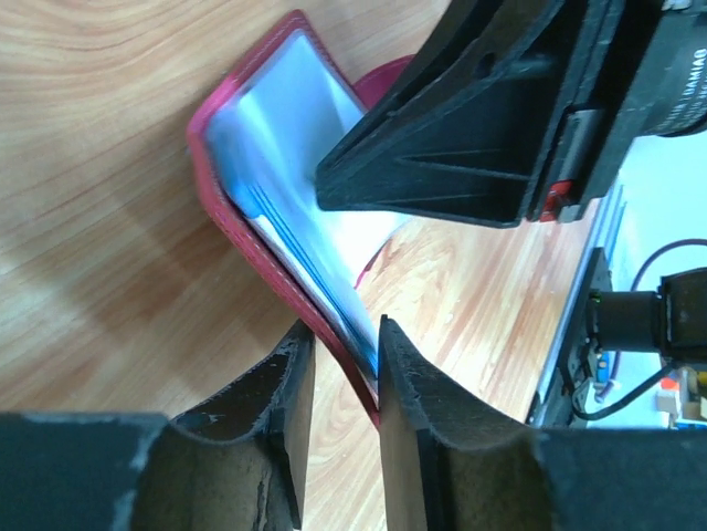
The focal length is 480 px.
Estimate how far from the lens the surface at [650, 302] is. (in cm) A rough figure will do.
46 cm.
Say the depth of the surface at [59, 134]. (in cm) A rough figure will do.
13 cm.
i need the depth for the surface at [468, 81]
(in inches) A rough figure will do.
6 in.
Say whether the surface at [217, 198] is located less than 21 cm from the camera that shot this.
Yes.
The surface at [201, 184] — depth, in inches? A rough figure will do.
6 in.
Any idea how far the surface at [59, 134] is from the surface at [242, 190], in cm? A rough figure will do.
5 cm.
